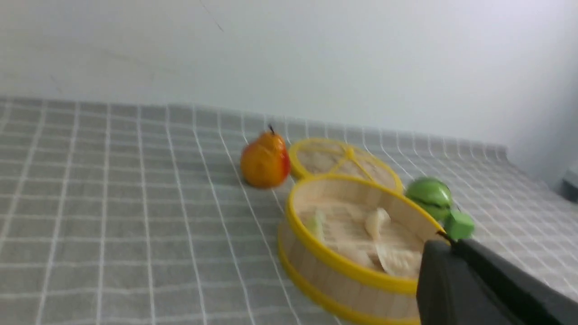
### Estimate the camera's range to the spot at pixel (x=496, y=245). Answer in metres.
~0.746 meters.

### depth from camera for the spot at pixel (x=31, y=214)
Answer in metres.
~0.485 meters.

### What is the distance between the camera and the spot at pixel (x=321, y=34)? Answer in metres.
~0.819 meters.

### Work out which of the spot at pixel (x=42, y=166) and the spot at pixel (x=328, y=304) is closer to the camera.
The spot at pixel (x=328, y=304).

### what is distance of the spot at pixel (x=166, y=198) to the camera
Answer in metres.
~0.591 meters.

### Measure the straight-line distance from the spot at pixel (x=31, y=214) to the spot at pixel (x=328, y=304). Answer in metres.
~0.363 meters.

